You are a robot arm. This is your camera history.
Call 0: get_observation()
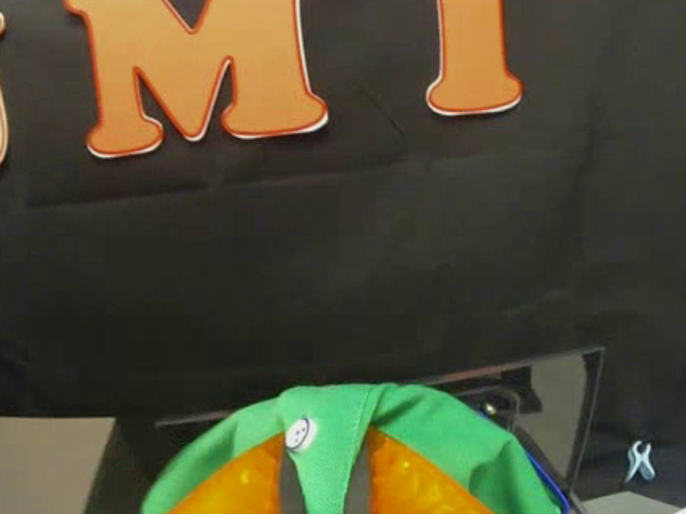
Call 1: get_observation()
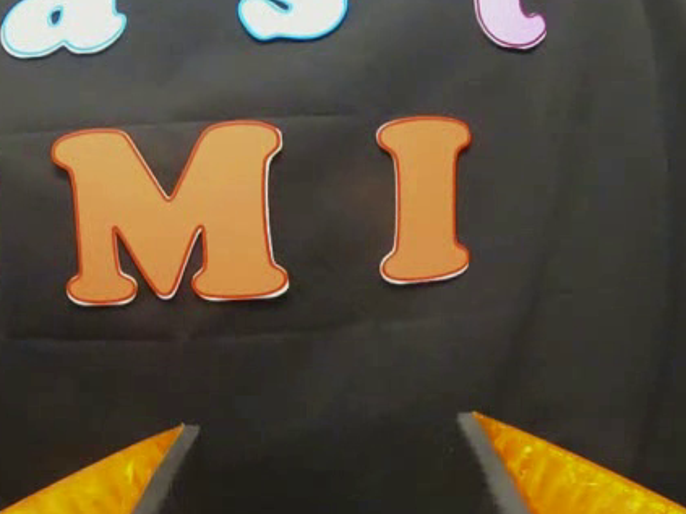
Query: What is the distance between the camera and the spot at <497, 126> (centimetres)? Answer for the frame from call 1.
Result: About 92.3 cm
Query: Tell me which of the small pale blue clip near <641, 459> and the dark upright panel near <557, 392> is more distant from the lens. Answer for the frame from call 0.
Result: The small pale blue clip
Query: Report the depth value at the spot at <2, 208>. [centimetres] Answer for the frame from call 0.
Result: About 80.3 cm
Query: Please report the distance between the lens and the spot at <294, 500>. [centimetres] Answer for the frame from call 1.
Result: About 96.2 cm
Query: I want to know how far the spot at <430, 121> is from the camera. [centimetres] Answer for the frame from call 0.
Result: About 81.6 cm
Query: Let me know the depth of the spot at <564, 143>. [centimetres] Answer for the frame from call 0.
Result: About 84.7 cm
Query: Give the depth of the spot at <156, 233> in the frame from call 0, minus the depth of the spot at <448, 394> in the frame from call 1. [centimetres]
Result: -13.4 cm
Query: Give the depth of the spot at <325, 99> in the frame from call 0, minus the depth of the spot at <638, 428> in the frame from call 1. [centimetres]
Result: -25.1 cm
